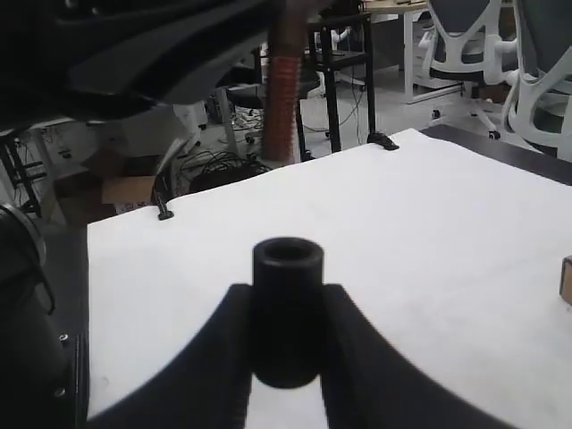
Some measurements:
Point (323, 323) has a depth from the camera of 10.4 cm.
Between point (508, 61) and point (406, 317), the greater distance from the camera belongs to point (508, 61).
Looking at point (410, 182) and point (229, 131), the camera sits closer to point (410, 182).
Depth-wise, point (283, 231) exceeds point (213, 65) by 43.1 cm.
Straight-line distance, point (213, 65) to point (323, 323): 8.3 cm.
